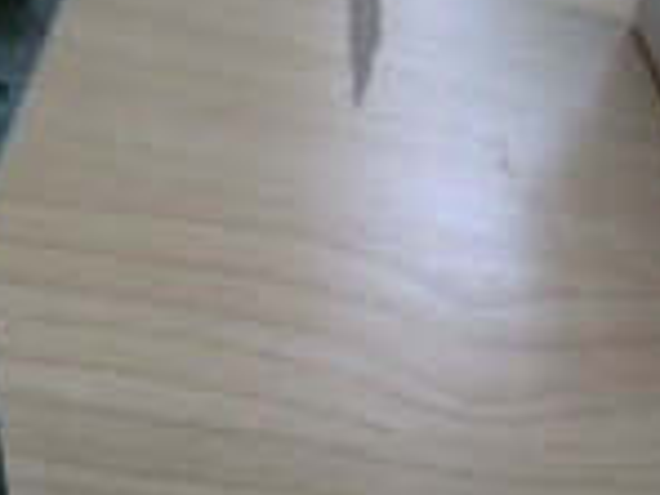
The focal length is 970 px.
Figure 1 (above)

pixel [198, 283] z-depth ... 17.1 cm
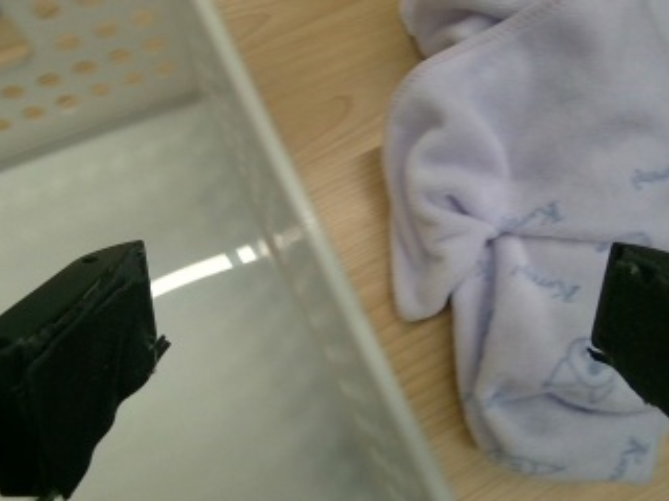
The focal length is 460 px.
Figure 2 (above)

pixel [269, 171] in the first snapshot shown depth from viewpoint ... 20.2 cm
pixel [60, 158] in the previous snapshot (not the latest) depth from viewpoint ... 19.0 cm
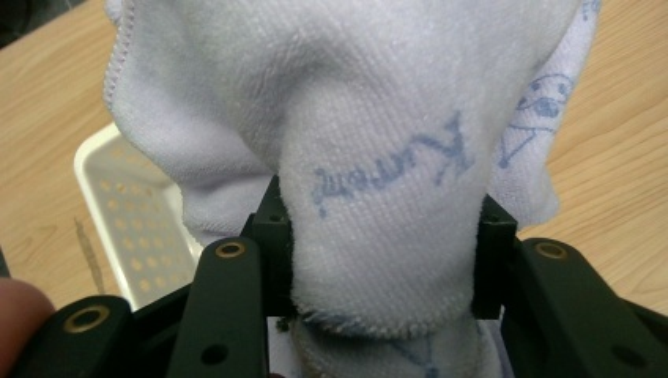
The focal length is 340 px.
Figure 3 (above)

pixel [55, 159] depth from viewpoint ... 32.1 cm
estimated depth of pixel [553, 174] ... 27.0 cm
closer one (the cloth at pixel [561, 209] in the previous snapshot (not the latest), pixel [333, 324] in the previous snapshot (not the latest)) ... pixel [333, 324] in the previous snapshot (not the latest)
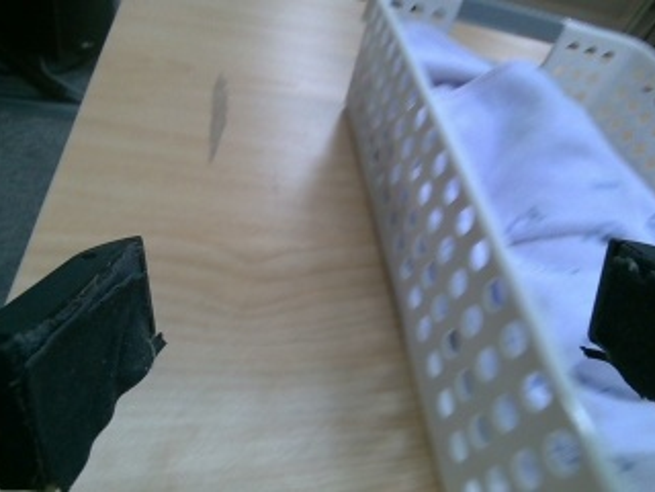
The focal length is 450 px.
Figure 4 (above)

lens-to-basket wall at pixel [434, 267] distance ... 16.6 cm
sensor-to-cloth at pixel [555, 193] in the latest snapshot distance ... 20.3 cm
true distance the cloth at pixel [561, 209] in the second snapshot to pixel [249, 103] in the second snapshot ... 13.8 cm
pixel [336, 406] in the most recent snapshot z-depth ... 16.8 cm
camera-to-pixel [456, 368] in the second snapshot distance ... 20.3 cm
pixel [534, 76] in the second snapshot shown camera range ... 19.5 cm
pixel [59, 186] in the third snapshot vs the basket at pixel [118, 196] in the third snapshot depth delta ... 7.0 cm
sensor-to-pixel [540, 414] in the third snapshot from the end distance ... 19.2 cm
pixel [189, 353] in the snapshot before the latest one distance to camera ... 4.9 cm
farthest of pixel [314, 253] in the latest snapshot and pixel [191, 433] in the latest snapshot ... pixel [314, 253] in the latest snapshot
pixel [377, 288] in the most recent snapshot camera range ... 21.1 cm
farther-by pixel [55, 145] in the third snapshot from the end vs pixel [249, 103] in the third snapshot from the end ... 7.0 cm
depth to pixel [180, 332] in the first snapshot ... 16.2 cm
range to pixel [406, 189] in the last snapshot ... 19.5 cm
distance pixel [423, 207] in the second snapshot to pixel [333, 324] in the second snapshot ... 6.9 cm
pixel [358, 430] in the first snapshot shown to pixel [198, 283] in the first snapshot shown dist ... 4.0 cm
